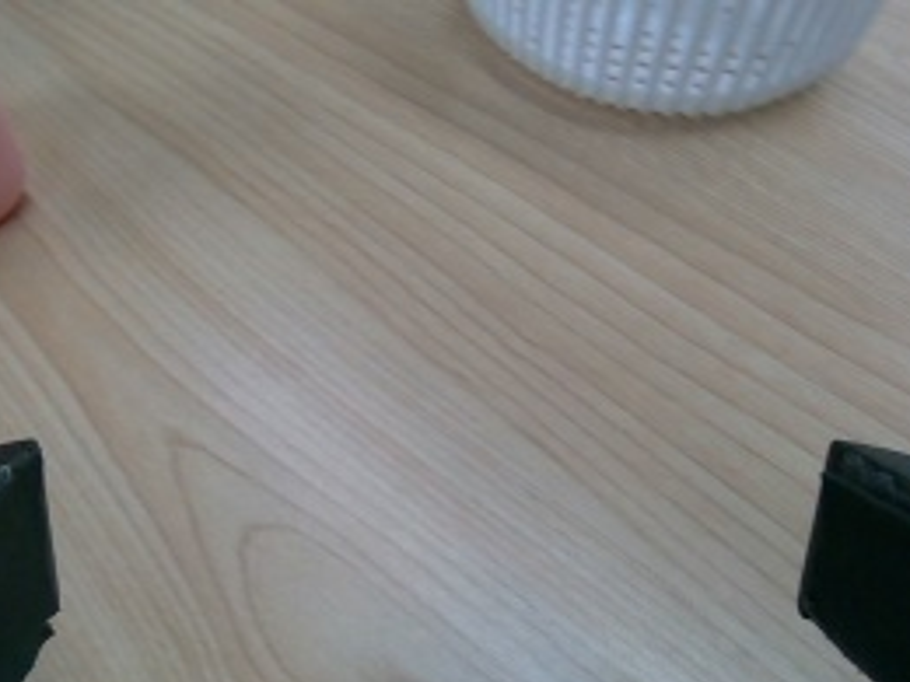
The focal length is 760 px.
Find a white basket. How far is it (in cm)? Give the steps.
Pixel: (666, 43)
Edges: (512, 57), (845, 57)
Apparent size = 845 − 512 = 333 px
Actual size ≈ 8.8 cm
Distance = focal length × actual size / apparent size = 760 × 8.8 / 333 = 20.1 cm
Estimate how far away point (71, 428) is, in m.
0.173
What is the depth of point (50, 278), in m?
0.200
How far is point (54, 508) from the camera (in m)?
0.162
